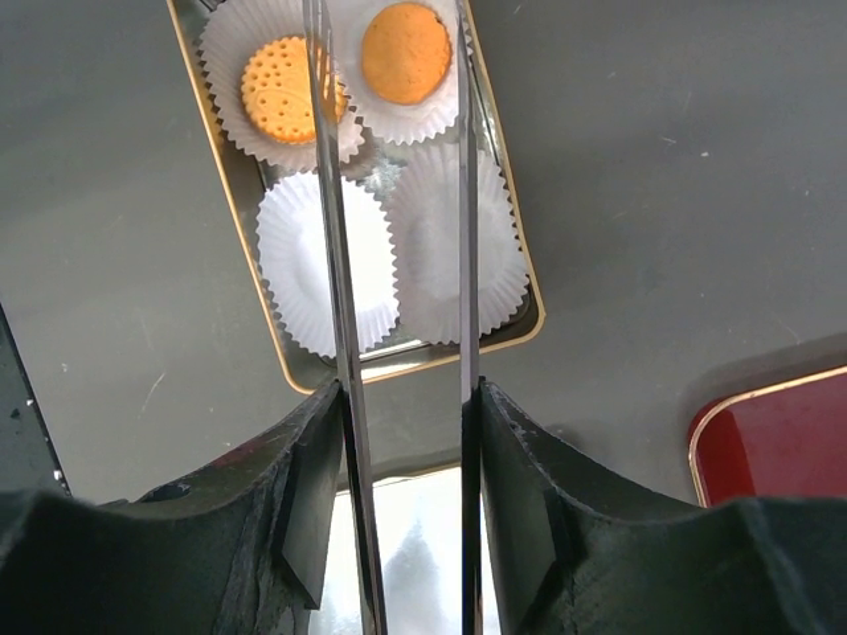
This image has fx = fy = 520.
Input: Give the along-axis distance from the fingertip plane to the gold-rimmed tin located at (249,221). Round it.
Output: 10 centimeters
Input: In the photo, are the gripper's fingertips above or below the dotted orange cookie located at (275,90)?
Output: below
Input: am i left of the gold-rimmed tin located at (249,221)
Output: no
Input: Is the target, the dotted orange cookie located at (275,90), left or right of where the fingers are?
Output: left
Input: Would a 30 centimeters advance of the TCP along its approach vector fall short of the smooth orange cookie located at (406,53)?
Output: no
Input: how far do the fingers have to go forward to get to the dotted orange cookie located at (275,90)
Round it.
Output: 16 centimeters
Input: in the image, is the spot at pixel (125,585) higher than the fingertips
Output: no
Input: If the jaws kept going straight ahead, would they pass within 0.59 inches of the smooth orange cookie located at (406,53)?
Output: no
